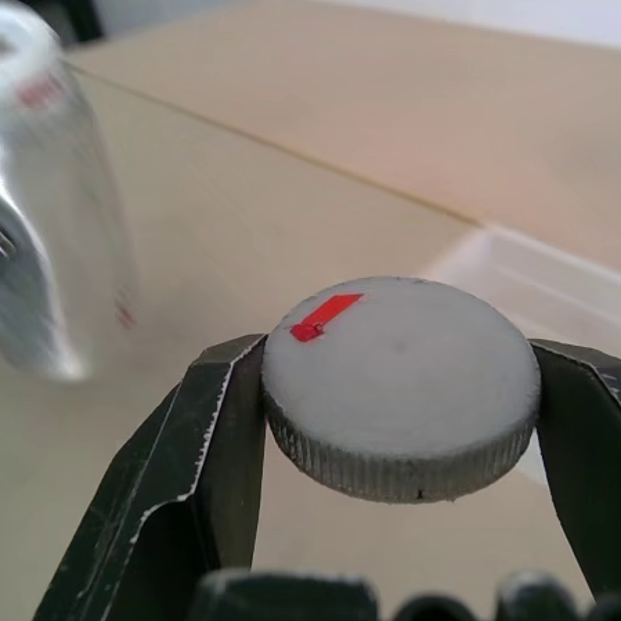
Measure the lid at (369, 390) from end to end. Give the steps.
Real span ≈ 4.5 cm
Edges: (264, 390), (540, 390)
Span in the image = 540 − 264 = 276 px
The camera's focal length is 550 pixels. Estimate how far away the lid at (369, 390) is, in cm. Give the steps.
Depth = focal length × real span ÷ span in the image = 550 × 4.5 ÷ 276 = 9.0 cm
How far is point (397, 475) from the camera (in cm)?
7.8
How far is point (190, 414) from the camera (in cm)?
6.9
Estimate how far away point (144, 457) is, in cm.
6.4
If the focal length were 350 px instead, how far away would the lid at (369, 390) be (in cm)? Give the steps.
Depth = focal length × real span ÷ span in the image = 350 × 4.5 ÷ 276 = 5.7 cm
